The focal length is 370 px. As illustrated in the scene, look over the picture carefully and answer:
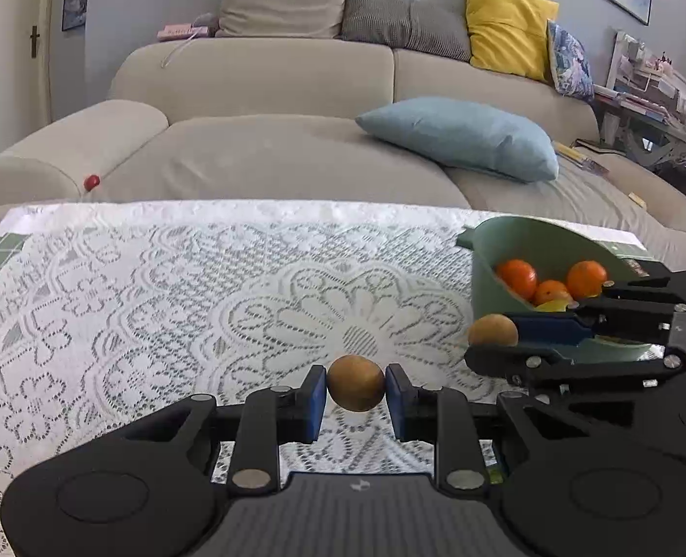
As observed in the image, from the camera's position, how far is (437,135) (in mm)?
708

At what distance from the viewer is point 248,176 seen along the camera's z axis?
580mm

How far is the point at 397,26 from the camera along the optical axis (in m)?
1.052

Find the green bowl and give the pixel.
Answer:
(495, 273)

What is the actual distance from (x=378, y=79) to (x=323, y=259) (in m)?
0.967

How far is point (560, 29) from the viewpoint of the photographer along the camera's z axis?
1.046 m

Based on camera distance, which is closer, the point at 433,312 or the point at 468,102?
the point at 433,312

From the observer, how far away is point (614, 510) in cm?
4.0

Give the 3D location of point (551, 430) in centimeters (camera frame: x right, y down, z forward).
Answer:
(5.3, 3.9, 7.6)

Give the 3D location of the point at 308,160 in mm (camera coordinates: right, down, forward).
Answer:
(-64, -216, 645)

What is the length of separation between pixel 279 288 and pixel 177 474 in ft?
0.953

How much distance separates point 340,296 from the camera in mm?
341

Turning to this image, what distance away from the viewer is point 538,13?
1.024 metres

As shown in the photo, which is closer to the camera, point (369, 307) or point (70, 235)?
point (369, 307)

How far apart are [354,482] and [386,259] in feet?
1.154

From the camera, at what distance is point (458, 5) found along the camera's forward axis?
1101mm

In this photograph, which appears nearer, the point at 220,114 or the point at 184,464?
the point at 184,464

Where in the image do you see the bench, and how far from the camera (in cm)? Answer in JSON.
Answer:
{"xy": [162, 302], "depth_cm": 30.9}

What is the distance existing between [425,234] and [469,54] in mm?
1082
